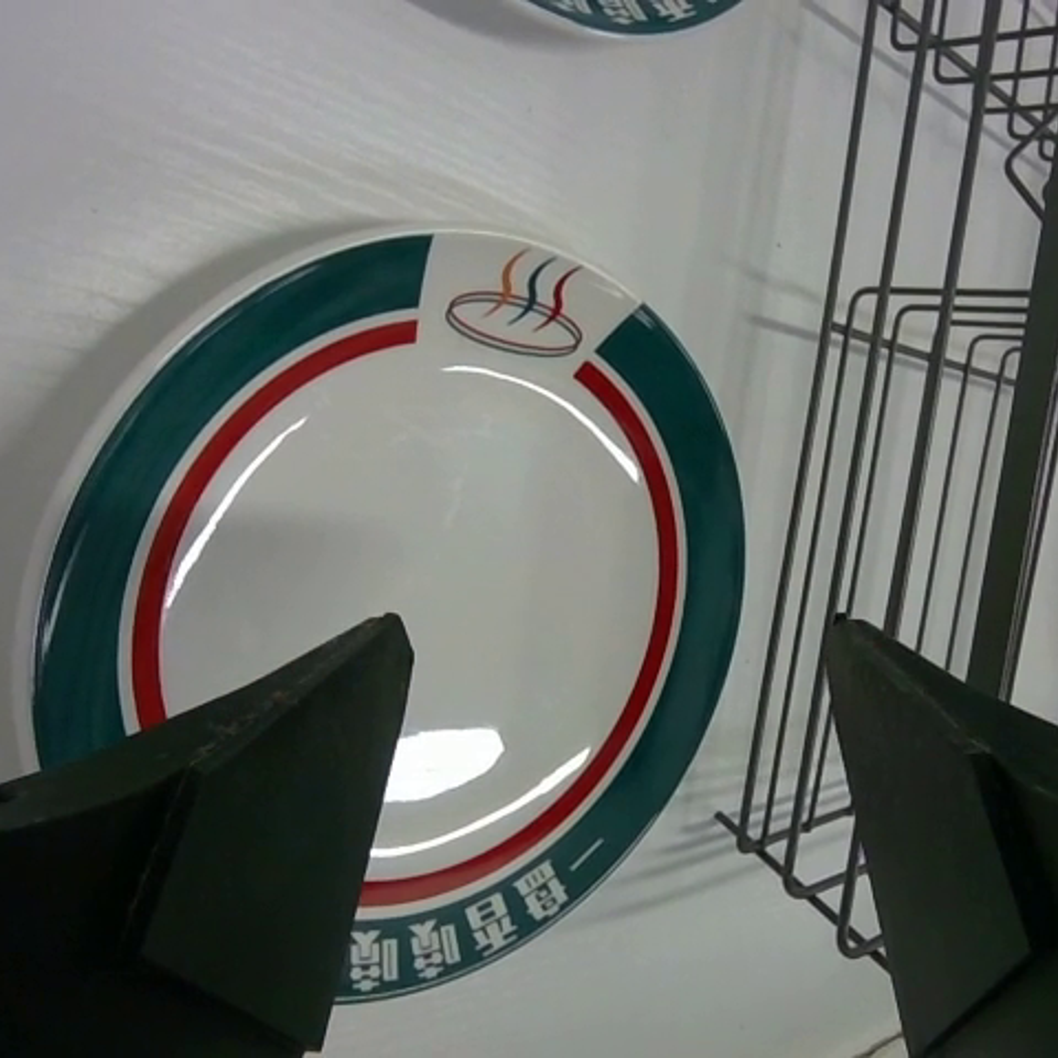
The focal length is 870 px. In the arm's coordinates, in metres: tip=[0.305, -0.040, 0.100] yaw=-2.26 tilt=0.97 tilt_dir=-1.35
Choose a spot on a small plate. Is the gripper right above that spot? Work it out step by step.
Small plate: pixel (439, 428)
Where the gripper would land: (370, 559)
Error right in the picture ~ 0.020 m
Error up in the picture ~ 0.032 m
Picture right, in the arm's axes = (cos(yaw), sin(yaw)) = (cos(-2.26), sin(-2.26)) = (-0.636, -0.772)
Picture up, in the arm's axes = (-sin(yaw), cos(yaw)) = (0.772, -0.636)
Move = error right * picture right + error up * picture up = 0.020 * (-0.636, -0.772) + 0.032 * (0.772, -0.636) = (0.012, -0.036) m
Target = tip + move = (0.305, -0.040) + (0.012, -0.036) = (0.317, -0.076) m
Length of the move = sqrt(0.012**2 + (-0.036)**2) = 0.038 m
Lined up (within 0.02 m)? 0.038 >= 0.02, so no
